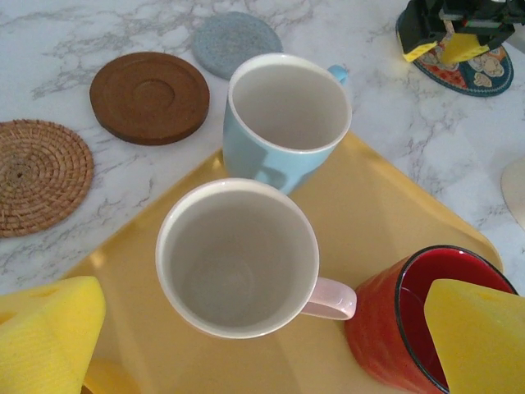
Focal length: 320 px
If this photo were printed across a two-page spread, which page would the red cup near <394, 329> be on, right or left? Right
Would it be wrong to say the gripper is to the right of the red cup near <394, 329> in the wrist camera image? Yes
If the two vertical halves of the frame changed places, would the part of the yellow tray near <394, 213> be found to the left of the centre line? Yes
